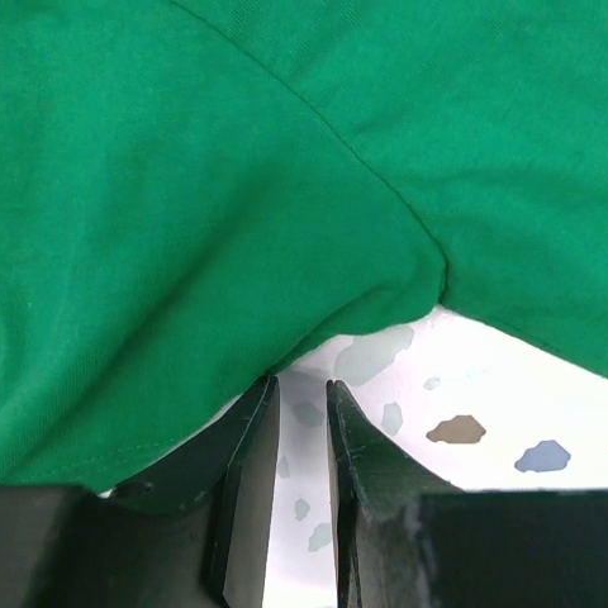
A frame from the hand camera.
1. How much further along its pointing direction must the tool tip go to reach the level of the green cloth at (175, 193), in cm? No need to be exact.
3 cm
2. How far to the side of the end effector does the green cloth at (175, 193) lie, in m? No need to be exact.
left: 0.03 m
